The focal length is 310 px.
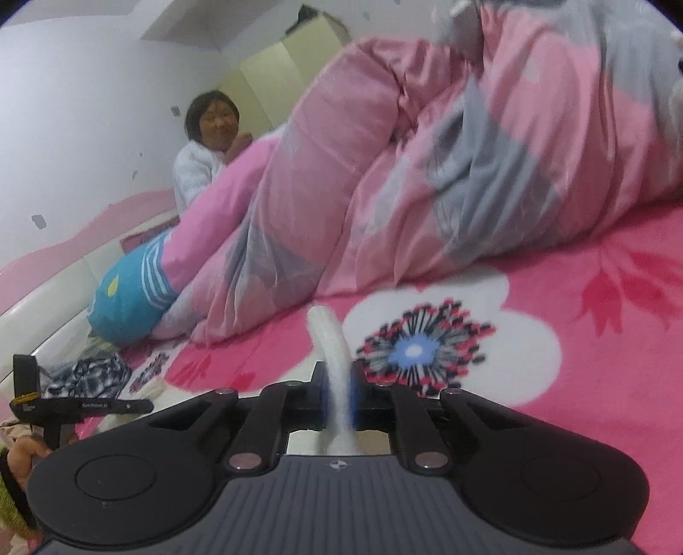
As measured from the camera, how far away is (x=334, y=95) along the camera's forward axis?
398 millimetres

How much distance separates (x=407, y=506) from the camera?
0.147 feet

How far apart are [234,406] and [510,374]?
0.179m

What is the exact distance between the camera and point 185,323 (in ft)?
1.935

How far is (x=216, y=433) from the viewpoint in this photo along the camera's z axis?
70 millimetres

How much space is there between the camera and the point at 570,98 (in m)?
0.206

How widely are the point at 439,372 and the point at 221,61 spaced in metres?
2.997

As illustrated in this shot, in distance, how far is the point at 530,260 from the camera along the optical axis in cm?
27.9

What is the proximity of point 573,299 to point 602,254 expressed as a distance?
7.2 cm

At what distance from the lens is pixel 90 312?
0.719m

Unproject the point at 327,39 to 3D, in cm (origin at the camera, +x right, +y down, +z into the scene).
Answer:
(-7.1, -162.8, 157.1)

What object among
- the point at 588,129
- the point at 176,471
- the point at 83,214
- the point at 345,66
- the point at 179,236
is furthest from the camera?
the point at 83,214

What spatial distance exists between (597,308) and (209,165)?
1.109m

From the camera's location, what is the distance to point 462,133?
0.295m

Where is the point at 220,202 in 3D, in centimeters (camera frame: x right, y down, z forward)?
(-22.5, -17.2, 56.0)

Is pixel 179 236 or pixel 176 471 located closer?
pixel 176 471

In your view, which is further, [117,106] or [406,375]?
[117,106]

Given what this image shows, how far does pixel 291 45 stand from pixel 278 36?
0.546 metres

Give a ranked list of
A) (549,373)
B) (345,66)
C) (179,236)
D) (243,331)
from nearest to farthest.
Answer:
(549,373) → (345,66) → (243,331) → (179,236)

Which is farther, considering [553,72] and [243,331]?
[243,331]

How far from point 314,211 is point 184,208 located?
2.702 ft

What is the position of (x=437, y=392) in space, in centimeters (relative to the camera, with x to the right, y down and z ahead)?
(7.1, 7.1, 21.3)

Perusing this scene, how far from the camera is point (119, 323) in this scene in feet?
2.193
